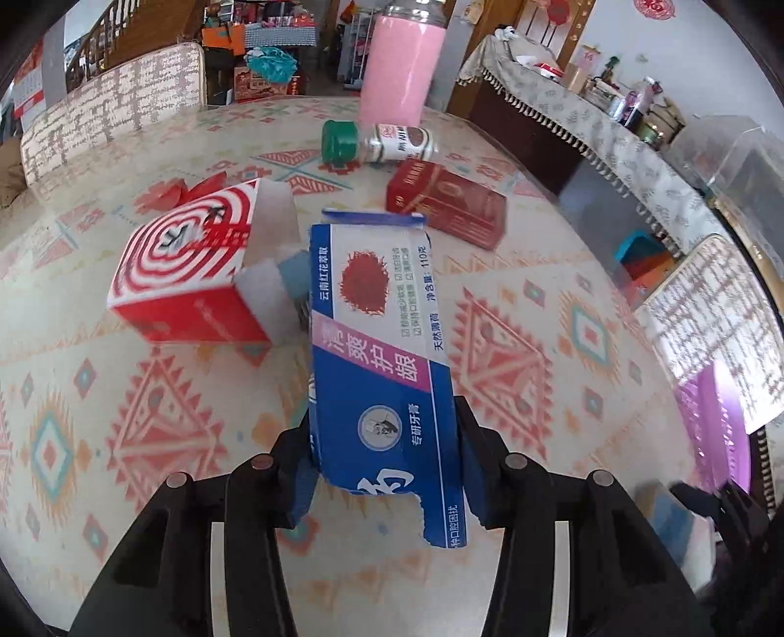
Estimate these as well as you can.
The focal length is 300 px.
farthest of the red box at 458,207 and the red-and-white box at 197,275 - the red box
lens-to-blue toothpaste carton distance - 9.2 centimetres
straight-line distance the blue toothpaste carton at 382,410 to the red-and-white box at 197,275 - 8.2 centimetres
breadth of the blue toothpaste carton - 4.5 centimetres
